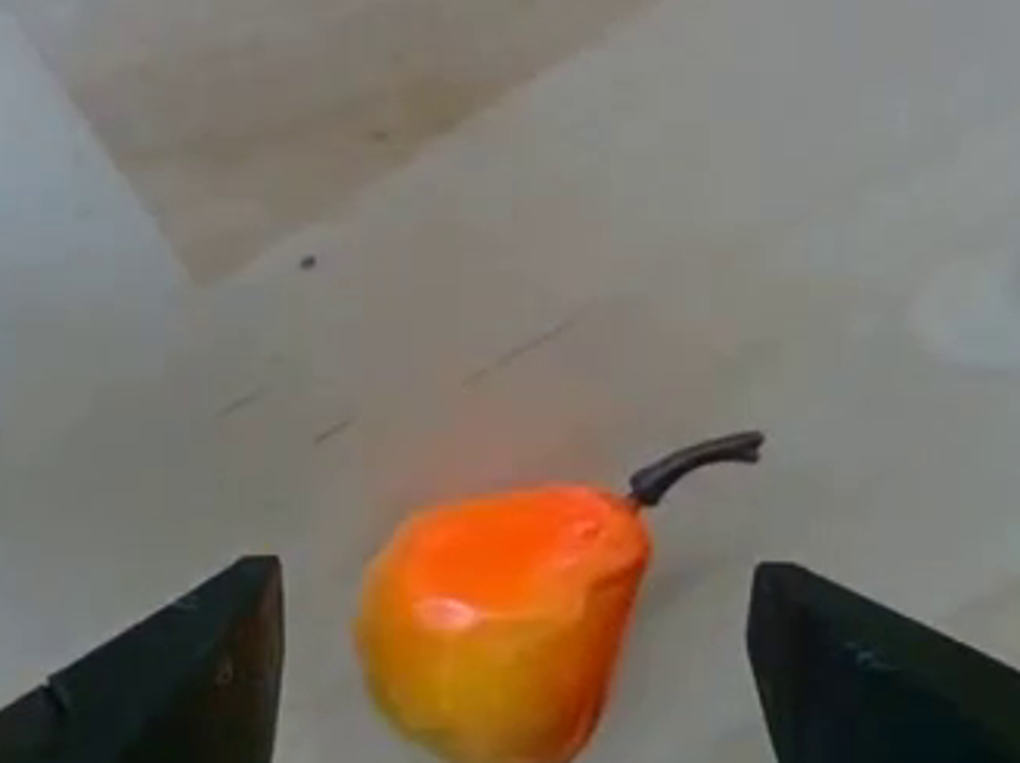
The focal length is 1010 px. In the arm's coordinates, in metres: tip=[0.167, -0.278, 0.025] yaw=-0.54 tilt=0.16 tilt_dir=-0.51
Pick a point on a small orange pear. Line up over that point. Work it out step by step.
Small orange pear: pixel (503, 628)
Where the gripper would land: (511, 612)
Error right in the image ~ -0.003 m
Error up in the image ~ 0.003 m
Image right, in the arm's axes = (cos(yaw), sin(yaw)) = (cos(-0.54), sin(-0.54)) = (0.858, -0.514)
Image up, in the arm's axes = (-sin(yaw), cos(yaw)) = (0.514, 0.858)
Move = error right * image right + error up * image up = -0.003 * (0.858, -0.514) + 0.003 * (0.514, 0.858) = (-0.001, 0.004) m
Goal = tip + move = (0.167, -0.278) + (-0.001, 0.004) = (0.166, -0.274) m
Length of the move = sqrt((-0.001)**2 + 0.004**2) = 0.004 m
Lined up already (within 0.02 m)? 0.004 < 0.02, so yes
